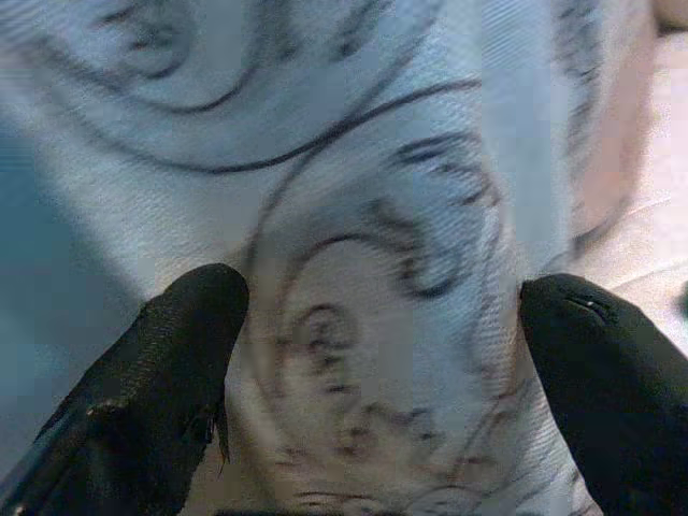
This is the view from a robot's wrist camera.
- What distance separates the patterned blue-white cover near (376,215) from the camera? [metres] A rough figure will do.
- 0.08 m
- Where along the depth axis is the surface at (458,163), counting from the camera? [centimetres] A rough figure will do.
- 8 cm
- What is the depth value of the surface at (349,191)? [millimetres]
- 83 mm
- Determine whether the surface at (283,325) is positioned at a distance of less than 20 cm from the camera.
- yes
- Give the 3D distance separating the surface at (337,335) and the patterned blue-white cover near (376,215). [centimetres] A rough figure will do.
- 3 cm
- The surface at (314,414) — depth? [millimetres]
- 109 mm
